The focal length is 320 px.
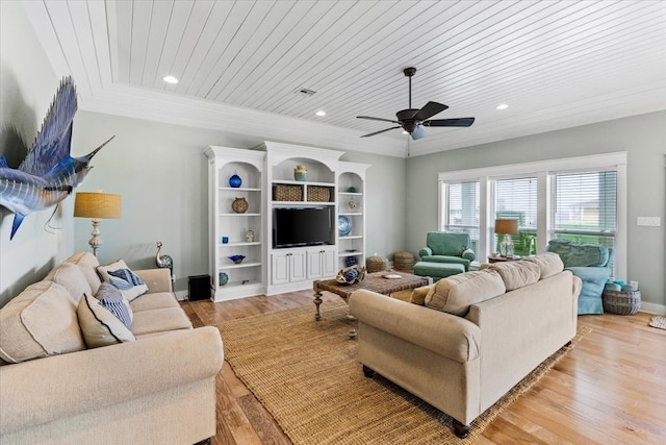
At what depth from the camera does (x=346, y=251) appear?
249 inches

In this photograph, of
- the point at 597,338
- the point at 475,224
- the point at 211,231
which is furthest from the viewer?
the point at 475,224

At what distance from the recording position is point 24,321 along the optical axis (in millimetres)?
1330

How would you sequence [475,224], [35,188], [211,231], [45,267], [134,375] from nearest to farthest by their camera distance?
1. [134,375]
2. [35,188]
3. [45,267]
4. [211,231]
5. [475,224]

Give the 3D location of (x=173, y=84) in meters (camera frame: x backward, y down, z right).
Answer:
(-3.92, -1.70, -1.97)

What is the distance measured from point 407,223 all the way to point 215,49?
5475 mm

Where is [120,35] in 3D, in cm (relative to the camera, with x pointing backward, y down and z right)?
(-281, -165, -189)

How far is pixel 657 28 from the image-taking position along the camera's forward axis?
266 cm

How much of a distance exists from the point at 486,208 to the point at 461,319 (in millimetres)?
4696

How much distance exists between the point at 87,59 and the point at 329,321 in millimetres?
3685

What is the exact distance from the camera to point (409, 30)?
8.93ft

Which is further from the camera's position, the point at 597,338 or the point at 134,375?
the point at 597,338

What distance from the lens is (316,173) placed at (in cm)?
597

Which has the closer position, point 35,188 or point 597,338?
point 35,188

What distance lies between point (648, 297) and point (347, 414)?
458 cm

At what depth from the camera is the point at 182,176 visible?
4672mm

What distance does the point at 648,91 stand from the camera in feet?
12.8

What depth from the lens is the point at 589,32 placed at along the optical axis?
107 inches

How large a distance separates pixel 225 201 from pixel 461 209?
453 cm

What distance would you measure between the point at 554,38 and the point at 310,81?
245cm

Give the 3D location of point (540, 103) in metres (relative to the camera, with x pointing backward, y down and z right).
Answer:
(-4.54, -1.69, 2.96)

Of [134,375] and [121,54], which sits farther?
[121,54]

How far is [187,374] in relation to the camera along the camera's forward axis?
1.58m
